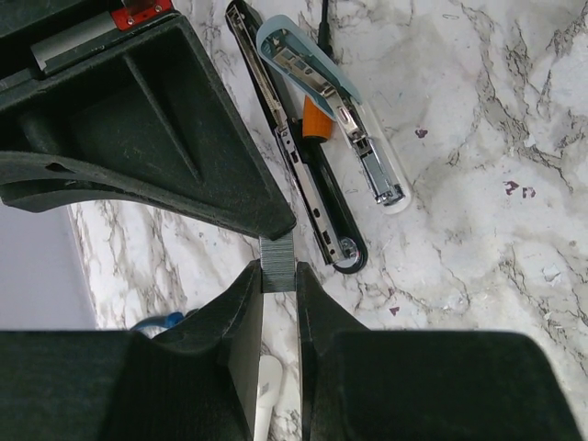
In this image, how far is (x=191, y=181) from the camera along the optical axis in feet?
0.420

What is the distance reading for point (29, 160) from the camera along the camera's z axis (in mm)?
114

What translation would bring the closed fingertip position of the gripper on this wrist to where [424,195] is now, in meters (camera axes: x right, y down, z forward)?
(0.112, -0.043, 0.146)

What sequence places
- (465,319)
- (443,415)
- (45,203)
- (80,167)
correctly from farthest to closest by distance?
(465,319), (45,203), (80,167), (443,415)

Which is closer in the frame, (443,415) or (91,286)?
(443,415)

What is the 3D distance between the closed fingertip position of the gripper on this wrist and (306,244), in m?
0.211

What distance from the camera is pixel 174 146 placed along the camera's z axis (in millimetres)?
129

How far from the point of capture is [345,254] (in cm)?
31.4

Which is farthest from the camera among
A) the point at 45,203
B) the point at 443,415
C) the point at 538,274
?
the point at 538,274

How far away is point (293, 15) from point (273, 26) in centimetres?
14.3

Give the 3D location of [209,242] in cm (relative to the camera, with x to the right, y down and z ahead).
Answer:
(-10.6, 2.1, 43.3)

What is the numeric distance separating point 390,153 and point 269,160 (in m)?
0.131

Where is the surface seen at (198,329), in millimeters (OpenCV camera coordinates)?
(-22, 23, 80)

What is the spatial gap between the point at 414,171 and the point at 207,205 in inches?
8.56

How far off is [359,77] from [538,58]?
0.133 m

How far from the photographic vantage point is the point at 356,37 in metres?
0.316

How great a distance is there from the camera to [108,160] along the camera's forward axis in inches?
5.04

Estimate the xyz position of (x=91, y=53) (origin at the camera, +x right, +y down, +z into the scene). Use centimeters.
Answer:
(-6.7, -5.6, 11.6)

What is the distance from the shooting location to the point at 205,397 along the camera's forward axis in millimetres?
57

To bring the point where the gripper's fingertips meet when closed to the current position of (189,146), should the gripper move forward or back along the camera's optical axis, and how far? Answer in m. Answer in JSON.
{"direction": "back", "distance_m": 0.020}

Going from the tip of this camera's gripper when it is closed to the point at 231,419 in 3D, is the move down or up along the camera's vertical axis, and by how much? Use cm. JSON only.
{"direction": "down", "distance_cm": 2.3}

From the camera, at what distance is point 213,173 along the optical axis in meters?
0.129

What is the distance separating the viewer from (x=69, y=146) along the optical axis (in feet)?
0.407

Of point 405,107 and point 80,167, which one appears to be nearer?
point 80,167

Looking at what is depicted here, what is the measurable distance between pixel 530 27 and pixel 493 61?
0.029m

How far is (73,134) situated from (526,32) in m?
0.289

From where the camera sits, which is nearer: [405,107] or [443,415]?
[443,415]
